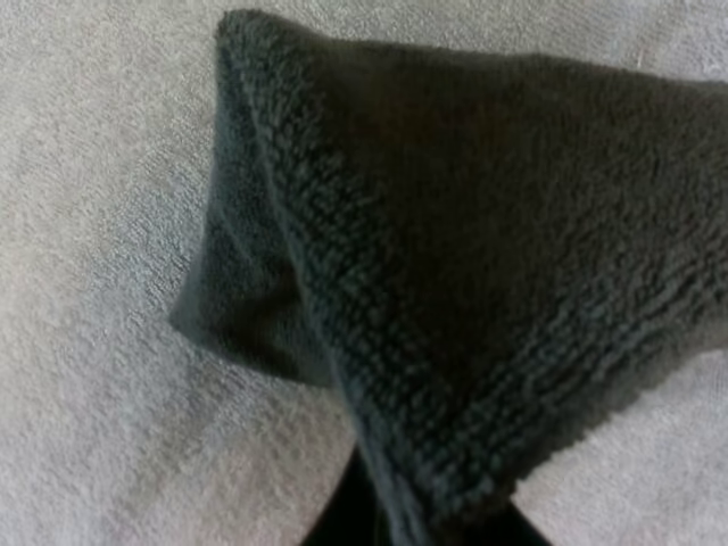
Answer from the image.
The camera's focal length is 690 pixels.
the point at 150,251 distance from viewpoint: 30 centimeters
the point at 35,342 distance from the point at 113,139: 10 centimeters
the point at 245,405 range from camera: 30 centimeters
